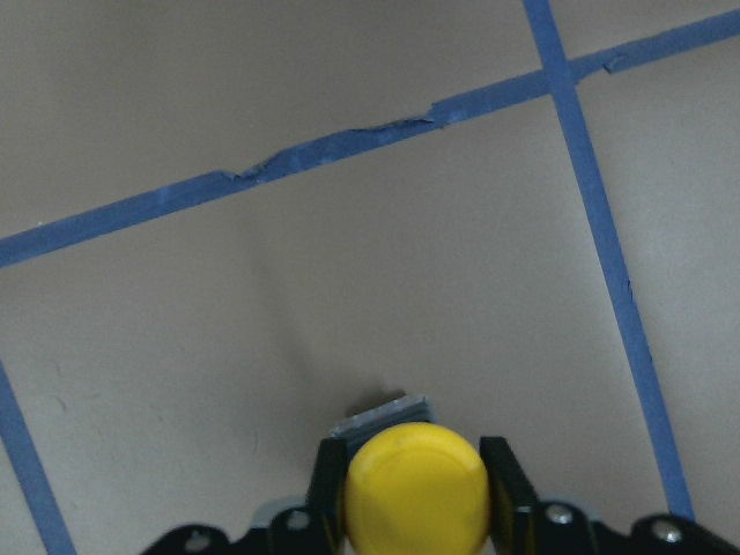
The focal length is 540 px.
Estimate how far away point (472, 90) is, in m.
0.206
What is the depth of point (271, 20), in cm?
19.9
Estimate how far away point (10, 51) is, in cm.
19.2
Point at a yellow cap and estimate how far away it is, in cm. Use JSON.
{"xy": [417, 480], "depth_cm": 13.7}
